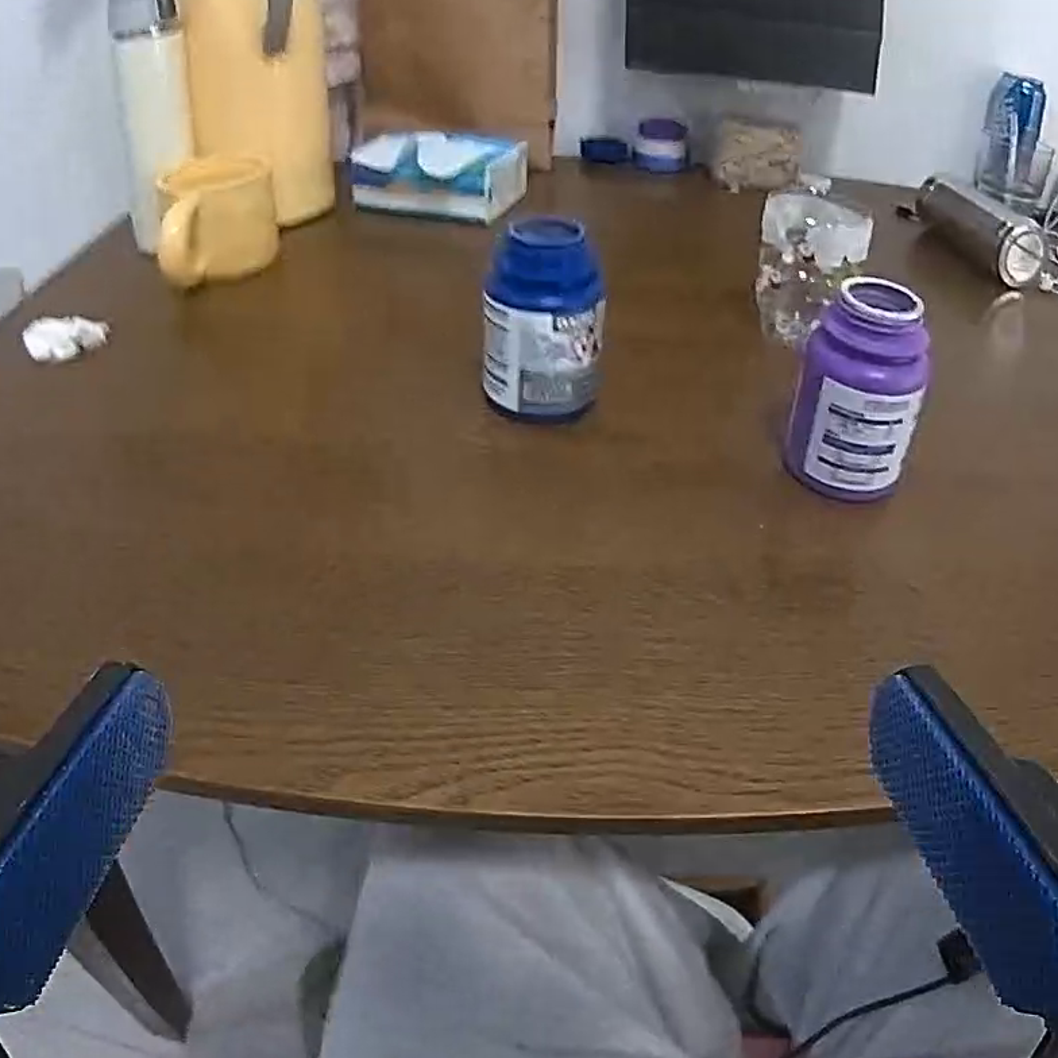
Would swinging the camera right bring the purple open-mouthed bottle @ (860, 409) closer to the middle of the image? Yes
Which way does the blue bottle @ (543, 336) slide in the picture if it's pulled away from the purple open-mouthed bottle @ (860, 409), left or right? Left
